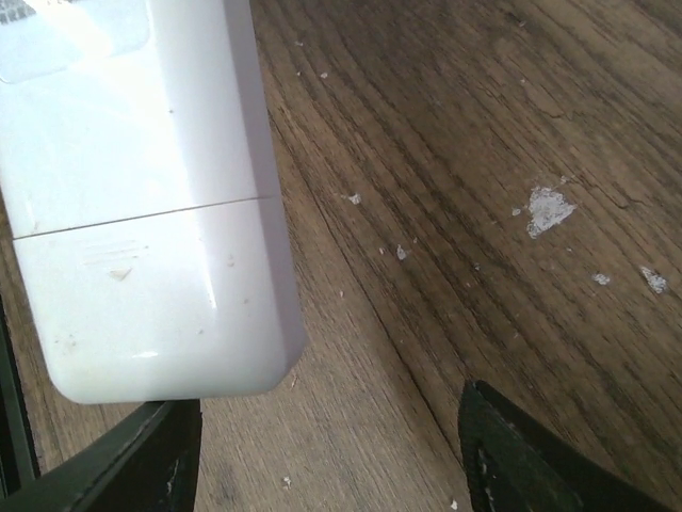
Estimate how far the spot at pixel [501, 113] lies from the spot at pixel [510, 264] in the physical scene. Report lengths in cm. Looks like 6.6cm.
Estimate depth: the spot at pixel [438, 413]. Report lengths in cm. Roughly 15.5cm.
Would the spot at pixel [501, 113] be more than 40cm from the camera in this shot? no
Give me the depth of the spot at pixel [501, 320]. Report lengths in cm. Maybe 15.7cm.
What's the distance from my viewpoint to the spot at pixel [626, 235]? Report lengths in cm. The spot at pixel [626, 235] sits about 15.2cm away.
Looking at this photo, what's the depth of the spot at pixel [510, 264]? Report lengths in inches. Depth: 6.3in.
